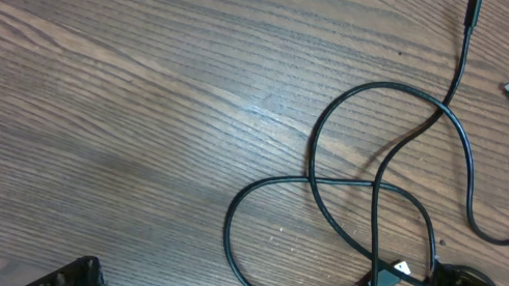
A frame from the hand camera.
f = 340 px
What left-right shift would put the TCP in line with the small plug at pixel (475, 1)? Approximately 0.18 m right.
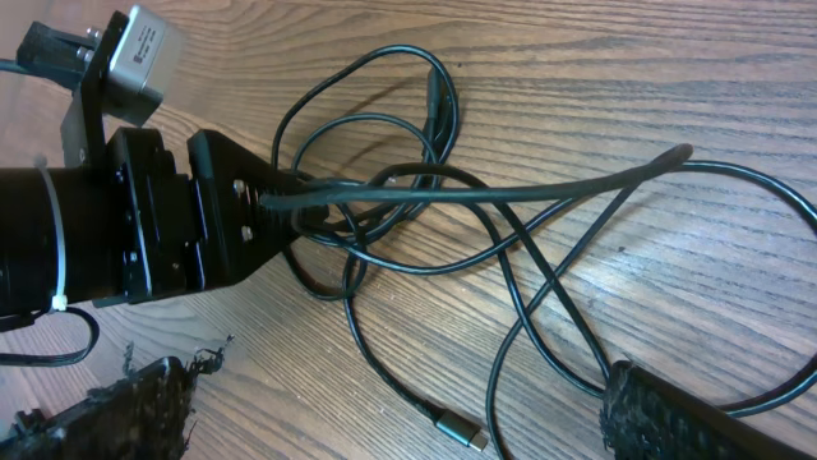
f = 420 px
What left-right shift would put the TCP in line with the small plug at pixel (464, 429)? Approximately 0.03 m right.
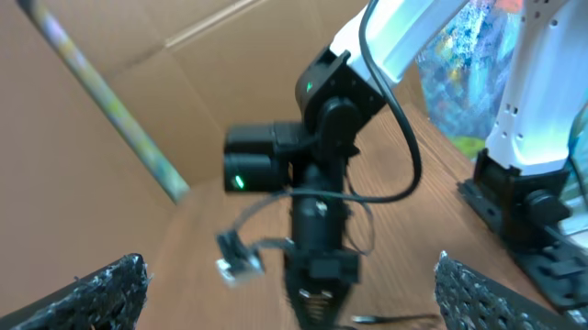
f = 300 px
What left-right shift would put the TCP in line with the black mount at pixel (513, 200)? Approximately 0.25 m right.
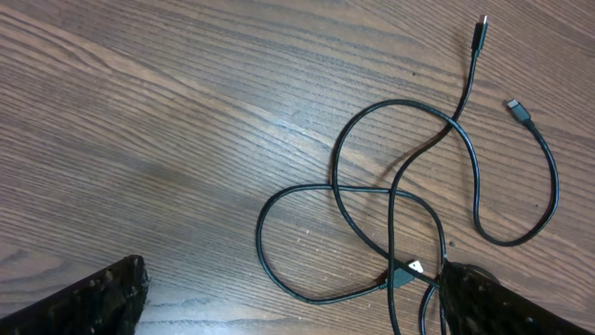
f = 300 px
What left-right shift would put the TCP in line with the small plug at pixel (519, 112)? Approximately 0.23 m right.
